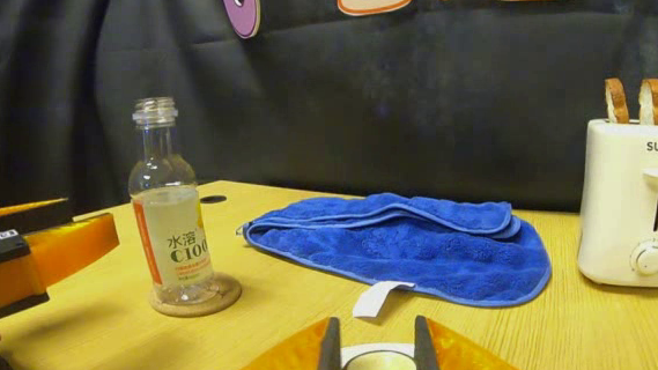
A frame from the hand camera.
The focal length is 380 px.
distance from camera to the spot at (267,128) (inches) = 27.4
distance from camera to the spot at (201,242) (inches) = 12.6
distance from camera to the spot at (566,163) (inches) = 18.1
